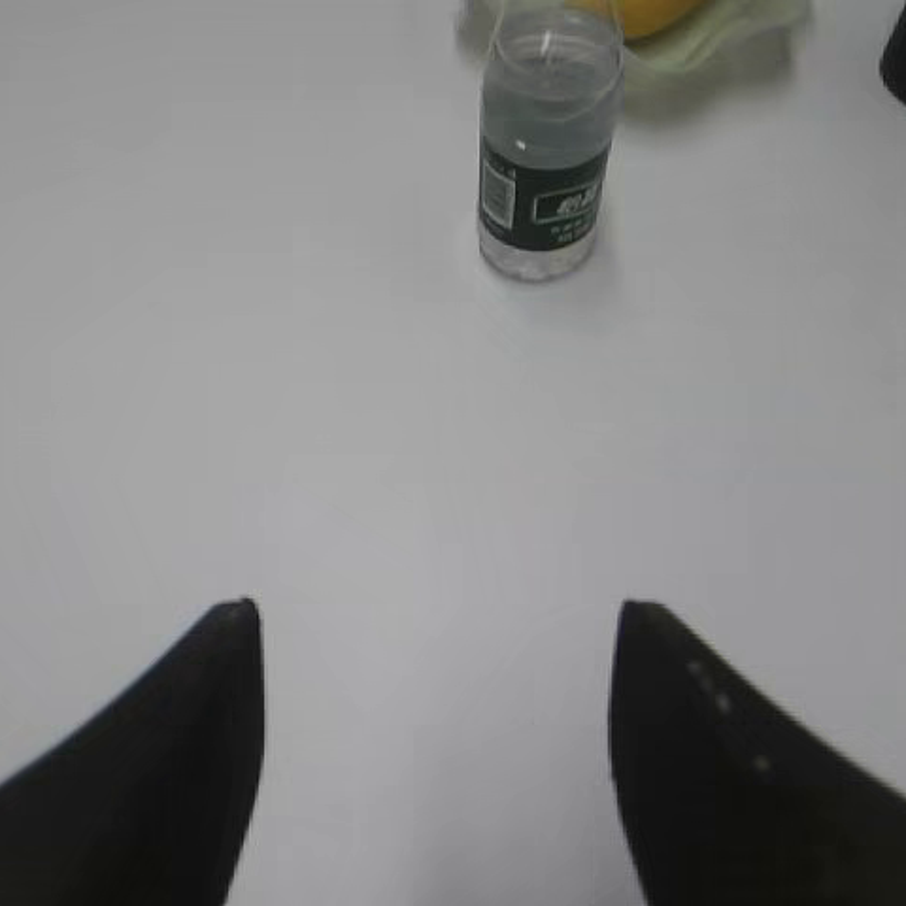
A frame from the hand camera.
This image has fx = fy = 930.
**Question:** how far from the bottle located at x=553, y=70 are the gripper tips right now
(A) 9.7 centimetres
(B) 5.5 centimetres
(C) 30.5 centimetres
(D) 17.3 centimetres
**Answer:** C

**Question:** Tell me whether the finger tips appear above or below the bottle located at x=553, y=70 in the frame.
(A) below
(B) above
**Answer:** A

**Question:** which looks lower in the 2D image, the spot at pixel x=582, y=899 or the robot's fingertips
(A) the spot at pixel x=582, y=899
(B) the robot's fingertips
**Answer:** A

